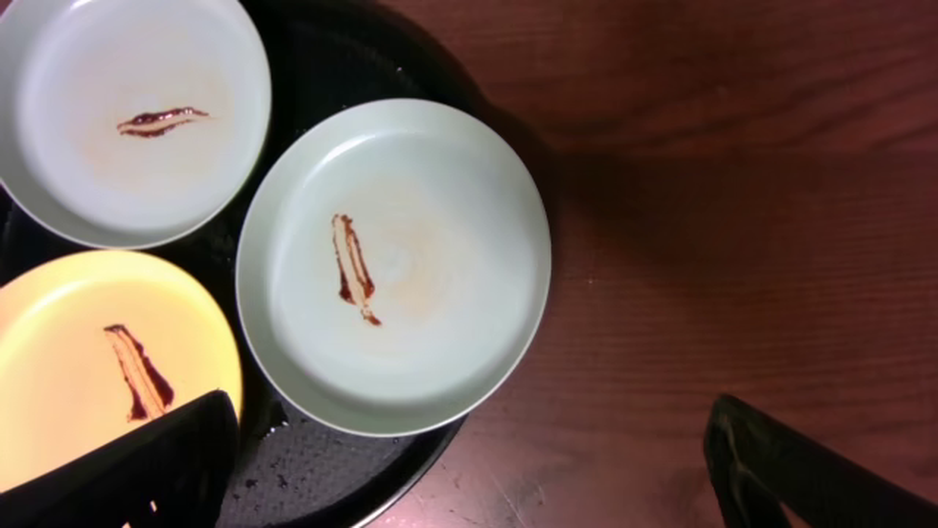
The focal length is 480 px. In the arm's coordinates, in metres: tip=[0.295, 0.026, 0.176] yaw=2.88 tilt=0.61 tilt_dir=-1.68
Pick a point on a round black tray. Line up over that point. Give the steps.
Round black tray: pixel (320, 477)
Spot straight below the gripper: (496, 382)
Offset right in the picture ≈ -0.104 m
Offset up in the picture ≈ -0.059 m
Picture right, in the arm's axes = (cos(yaw), sin(yaw)) = (cos(2.88), sin(2.88)) = (-0.966, 0.259)
Picture up, in the arm's axes = (-sin(yaw), cos(yaw)) = (-0.259, -0.966)
Move = offset right × picture right + offset up × picture up = -0.104 × (-0.966, 0.259) + (-0.059) × (-0.259, -0.966) = (0.116, 0.030) m
Target = tip + move = (0.295, 0.026) + (0.116, 0.030) = (0.411, 0.056) m
Length of the move = √(0.116² + 0.030²) = 0.120 m
Lined up already (within 0.02 m)? 0.120 ≥ 0.02, so no
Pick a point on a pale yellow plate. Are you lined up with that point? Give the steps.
Pale yellow plate: pixel (98, 302)
Spot straight below the gripper: (496, 382)
Offset right in the picture ≈ -0.248 m
Offset up in the picture ≈ 0.042 m
Picture right, in the arm's axes = (cos(yaw), sin(yaw)) = (cos(2.88), sin(2.88)) = (-0.966, 0.259)
Picture up, in the arm's axes = (-sin(yaw), cos(yaw)) = (-0.259, -0.966)
Move = offset right × picture right + offset up × picture up = -0.248 × (-0.966, 0.259) + 0.042 × (-0.259, -0.966) = (0.229, -0.105) m
Target = tip + move = (0.295, 0.026) + (0.229, -0.105) = (0.524, -0.079) m
Length of the move = √(0.229² + (-0.105)²) = 0.252 m
Lined up (within 0.02 m)? 0.252 ≥ 0.02, so no
